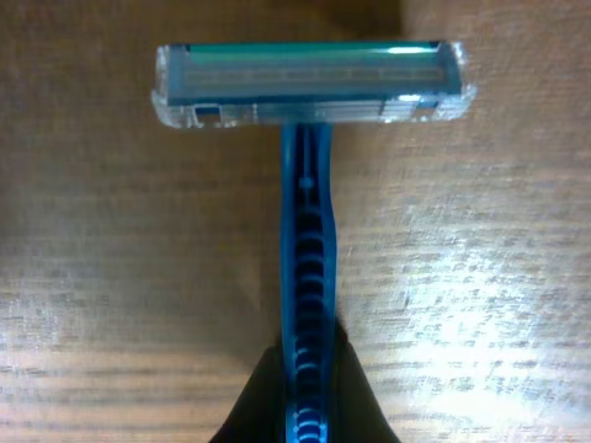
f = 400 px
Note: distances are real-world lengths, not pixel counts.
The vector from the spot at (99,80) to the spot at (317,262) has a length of 54 mm.
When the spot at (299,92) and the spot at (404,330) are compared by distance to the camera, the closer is the spot at (299,92).
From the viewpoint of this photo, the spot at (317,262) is 80 mm away.
